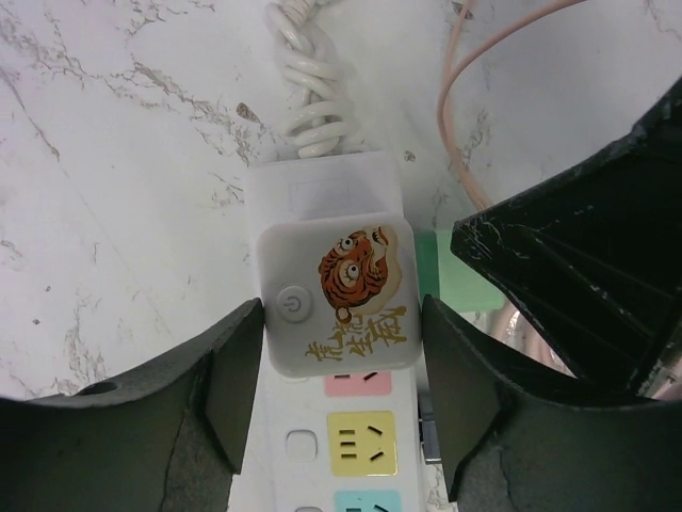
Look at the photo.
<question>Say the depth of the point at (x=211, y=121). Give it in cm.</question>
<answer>Its depth is about 23.8 centimetres.</answer>
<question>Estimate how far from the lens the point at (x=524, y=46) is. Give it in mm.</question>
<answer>Somewhere near 217 millimetres.</answer>
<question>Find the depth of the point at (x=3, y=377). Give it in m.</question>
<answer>Close to 0.265 metres.</answer>
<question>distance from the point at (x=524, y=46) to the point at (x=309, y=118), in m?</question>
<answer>0.120 metres</answer>
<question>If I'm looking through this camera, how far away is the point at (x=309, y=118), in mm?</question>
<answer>232 millimetres, roughly.</answer>
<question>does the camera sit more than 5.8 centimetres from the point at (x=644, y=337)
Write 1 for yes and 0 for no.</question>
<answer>1</answer>
